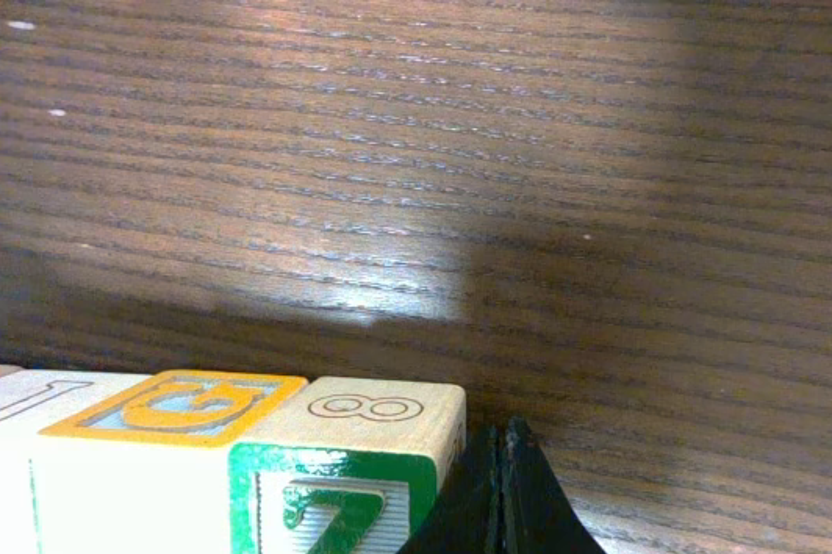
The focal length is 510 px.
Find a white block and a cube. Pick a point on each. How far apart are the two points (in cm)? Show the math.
White block: at (43, 396), depth: about 8.8 cm
Cube: at (341, 462), depth: about 7.1 cm
Difference in the image plane: about 5.7 cm
Depth difference = 8.8 - 7.1 = 1.7 cm
Straight-line distance = sqrt(difference in the image plane^2 + depth difference^2) = sqrt(5.7^2 + 1.7^2) = 5.9 cm
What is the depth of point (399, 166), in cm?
9.5
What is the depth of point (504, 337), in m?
0.096
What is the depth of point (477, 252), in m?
0.095
